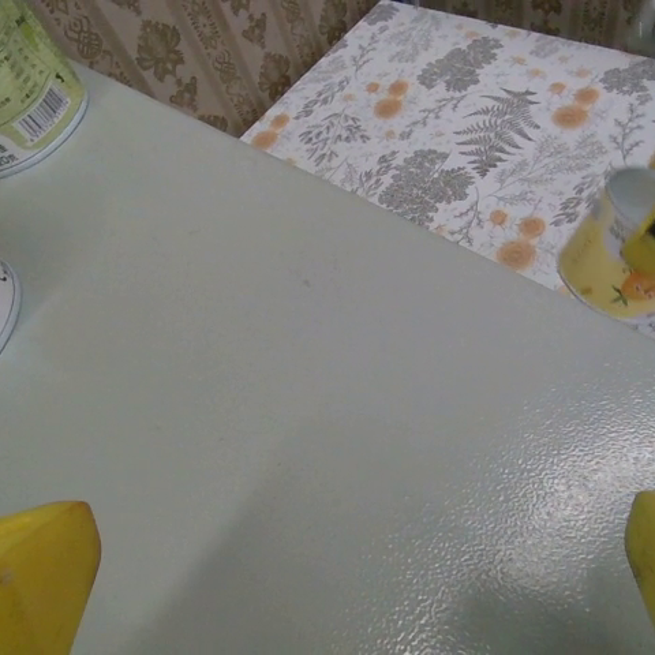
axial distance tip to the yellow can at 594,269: 23.6 cm
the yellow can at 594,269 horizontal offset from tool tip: Right: 14.5 cm
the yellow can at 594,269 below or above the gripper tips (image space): Above
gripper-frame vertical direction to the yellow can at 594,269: Down
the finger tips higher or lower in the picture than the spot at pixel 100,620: Higher
